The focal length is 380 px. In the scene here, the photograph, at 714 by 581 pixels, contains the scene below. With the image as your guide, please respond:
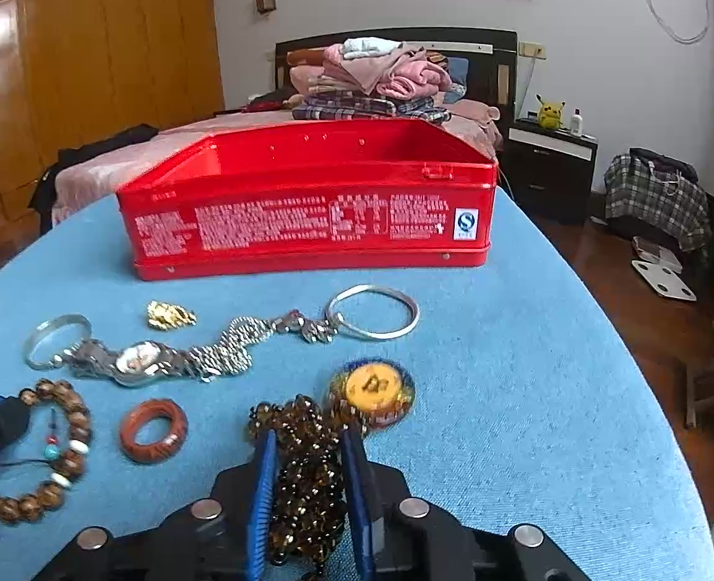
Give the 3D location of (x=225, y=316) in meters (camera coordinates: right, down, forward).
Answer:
(-0.072, 0.014, 0.199)

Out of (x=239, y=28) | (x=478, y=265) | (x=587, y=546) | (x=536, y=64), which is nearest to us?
(x=587, y=546)

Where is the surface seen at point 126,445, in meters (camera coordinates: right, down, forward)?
(-0.086, 0.057, 0.116)

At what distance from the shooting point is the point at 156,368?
0.16m

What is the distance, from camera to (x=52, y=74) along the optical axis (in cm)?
191.5

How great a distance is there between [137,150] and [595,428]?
64.52 inches

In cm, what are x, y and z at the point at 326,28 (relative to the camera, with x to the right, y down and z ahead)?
(-16.0, -206.7, 246.7)

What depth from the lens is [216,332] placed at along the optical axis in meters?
0.19

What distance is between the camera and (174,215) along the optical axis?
0.21 meters

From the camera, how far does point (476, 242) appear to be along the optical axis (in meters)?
0.24

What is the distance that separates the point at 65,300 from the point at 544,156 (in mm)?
2037

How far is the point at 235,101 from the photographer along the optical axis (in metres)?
3.35

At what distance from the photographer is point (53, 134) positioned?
6.984 feet

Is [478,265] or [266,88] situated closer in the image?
[478,265]

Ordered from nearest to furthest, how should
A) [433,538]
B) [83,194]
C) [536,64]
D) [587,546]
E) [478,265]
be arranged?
1. [433,538]
2. [587,546]
3. [478,265]
4. [83,194]
5. [536,64]

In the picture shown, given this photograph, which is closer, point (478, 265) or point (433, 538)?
point (433, 538)

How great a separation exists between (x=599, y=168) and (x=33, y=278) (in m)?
2.50

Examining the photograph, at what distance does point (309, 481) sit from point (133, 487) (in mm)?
68

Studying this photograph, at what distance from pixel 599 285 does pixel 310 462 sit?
154.3cm

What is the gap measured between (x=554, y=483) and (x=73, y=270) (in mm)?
363

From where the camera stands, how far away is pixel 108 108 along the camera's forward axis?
8.103ft

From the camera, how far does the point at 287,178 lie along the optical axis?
20.9cm

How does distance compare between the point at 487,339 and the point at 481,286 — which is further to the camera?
the point at 481,286
